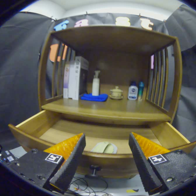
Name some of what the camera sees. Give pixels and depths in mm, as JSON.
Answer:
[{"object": "wooden counter", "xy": [107, 109], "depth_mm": 382}, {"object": "wooden drawer", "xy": [37, 125], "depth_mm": 294}]

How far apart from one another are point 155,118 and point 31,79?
1.296m

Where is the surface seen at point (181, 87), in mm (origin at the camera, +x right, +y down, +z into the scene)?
(817, -117, 638)

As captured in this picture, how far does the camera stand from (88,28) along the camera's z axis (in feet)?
0.942

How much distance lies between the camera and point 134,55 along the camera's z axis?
1.809 feet

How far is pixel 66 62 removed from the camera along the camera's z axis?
489 millimetres

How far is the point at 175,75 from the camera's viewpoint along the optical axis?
25.3 cm

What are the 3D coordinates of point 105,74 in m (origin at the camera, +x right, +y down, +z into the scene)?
(0.051, -0.184, 0.619)

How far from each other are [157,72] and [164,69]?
0.190ft

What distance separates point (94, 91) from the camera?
60.4 cm

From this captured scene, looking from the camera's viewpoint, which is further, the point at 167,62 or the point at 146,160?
the point at 167,62

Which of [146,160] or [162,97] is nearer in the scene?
[146,160]

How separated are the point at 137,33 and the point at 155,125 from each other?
0.471 metres

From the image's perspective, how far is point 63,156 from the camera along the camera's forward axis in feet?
0.248

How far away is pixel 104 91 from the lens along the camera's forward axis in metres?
0.648

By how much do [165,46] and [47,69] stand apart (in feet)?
4.115

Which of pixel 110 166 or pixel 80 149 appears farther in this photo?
pixel 110 166

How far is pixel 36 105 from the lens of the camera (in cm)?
107.6
